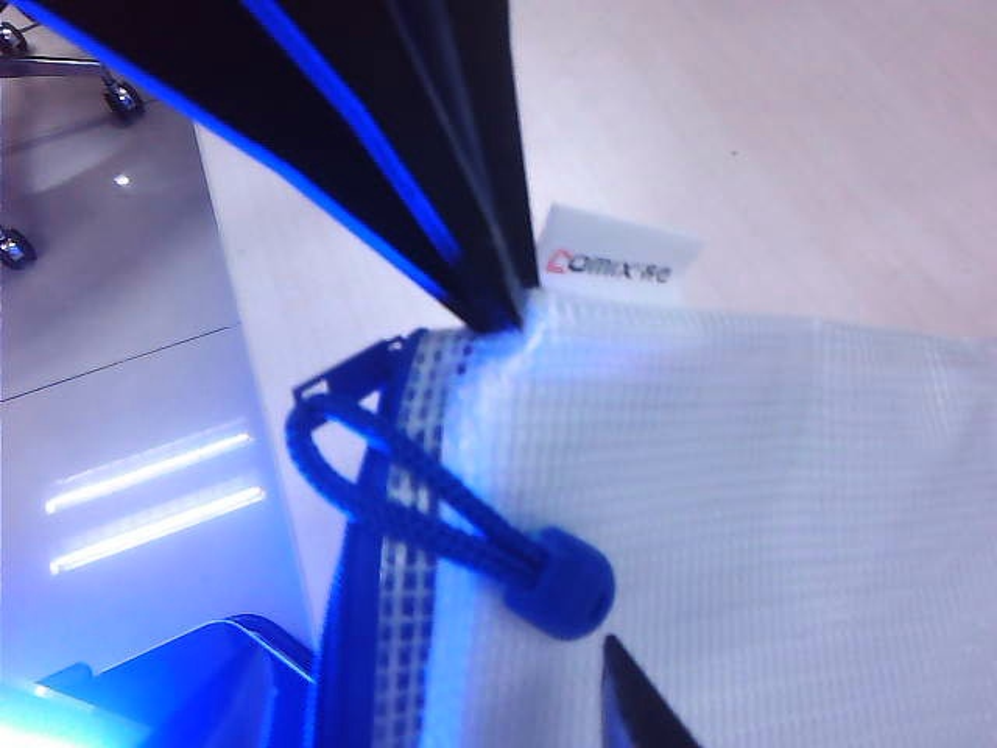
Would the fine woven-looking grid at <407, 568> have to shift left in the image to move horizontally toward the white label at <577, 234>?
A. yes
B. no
B. no

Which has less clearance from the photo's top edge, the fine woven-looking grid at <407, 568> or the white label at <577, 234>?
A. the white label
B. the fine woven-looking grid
A. the white label

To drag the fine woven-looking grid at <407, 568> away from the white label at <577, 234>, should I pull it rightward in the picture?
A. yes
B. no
B. no

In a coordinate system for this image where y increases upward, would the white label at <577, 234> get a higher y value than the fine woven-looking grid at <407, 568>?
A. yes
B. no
A. yes

